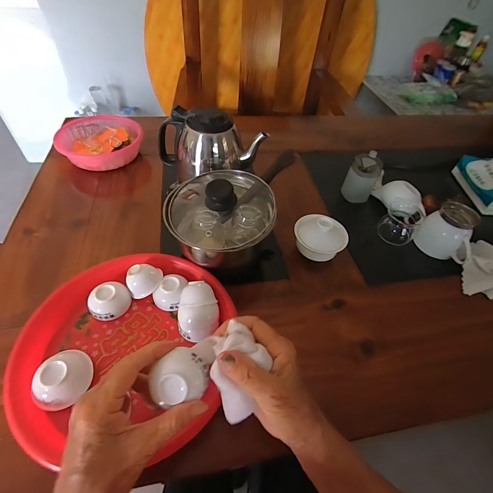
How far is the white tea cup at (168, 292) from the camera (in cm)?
39.6
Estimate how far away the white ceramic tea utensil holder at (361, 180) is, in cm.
56.0
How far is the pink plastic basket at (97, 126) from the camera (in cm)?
60.7
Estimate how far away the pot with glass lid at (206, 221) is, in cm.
42.0
